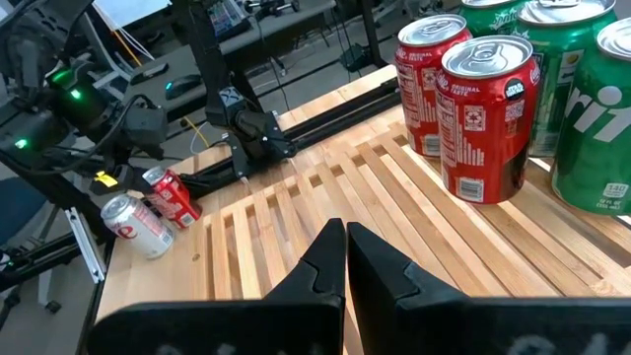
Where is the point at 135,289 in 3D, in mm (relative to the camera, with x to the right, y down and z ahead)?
(-331, 198, 559)

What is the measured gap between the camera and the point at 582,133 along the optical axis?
202 millimetres

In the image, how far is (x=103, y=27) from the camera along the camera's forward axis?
2.488m

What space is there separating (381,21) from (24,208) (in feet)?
10.191

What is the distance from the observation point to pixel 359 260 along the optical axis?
8.2cm

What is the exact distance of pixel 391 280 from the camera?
0.214 feet

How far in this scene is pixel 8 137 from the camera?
1.252 feet

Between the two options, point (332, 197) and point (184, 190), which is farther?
point (184, 190)

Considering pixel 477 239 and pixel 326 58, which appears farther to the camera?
pixel 326 58

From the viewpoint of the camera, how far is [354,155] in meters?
0.374

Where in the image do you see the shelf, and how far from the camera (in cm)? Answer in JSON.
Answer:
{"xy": [325, 198], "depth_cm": 33.9}

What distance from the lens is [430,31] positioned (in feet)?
0.862

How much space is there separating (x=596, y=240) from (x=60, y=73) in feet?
1.920

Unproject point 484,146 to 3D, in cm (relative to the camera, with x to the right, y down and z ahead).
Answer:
(11.4, -2.2, 22.2)

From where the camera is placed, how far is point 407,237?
0.905ft

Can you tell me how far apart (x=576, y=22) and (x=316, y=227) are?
0.253m

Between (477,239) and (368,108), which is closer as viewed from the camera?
(477,239)

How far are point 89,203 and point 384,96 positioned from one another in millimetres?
667
